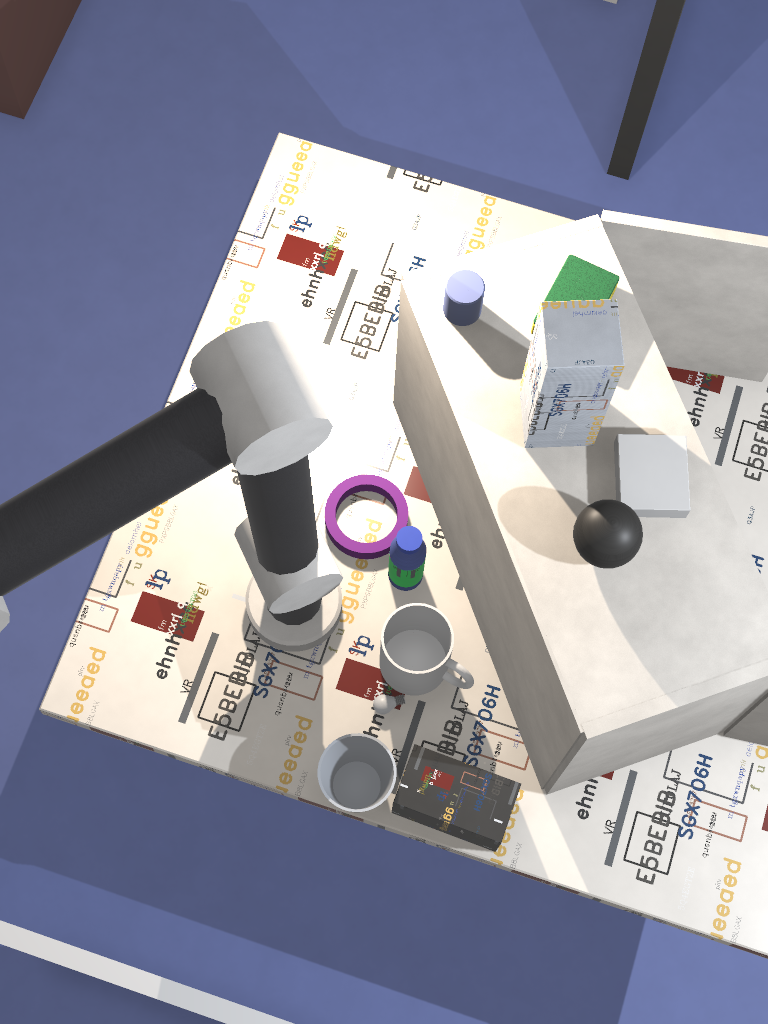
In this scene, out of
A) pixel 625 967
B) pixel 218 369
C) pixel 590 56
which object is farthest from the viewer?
pixel 590 56

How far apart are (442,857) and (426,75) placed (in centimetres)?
144.5

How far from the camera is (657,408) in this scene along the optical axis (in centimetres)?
159.1

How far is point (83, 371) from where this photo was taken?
265.6 centimetres

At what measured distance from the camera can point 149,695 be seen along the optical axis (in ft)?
5.925

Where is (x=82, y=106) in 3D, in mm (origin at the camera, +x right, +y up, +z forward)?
(-559, 752, 2839)

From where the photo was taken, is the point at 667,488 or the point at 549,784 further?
the point at 549,784

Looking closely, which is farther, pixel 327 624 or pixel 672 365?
pixel 672 365

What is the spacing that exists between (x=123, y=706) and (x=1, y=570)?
22.32 inches

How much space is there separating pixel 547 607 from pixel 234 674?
0.464 metres

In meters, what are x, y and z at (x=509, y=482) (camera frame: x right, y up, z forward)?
(0.128, 0.030, 1.560)

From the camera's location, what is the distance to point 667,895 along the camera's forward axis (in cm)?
174.0

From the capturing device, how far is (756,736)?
1768mm

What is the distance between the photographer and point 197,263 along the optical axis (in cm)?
273.2

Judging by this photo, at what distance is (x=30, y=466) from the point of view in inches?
102.14

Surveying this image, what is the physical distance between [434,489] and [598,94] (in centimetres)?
132.1

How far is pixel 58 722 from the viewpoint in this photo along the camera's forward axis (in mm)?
2447
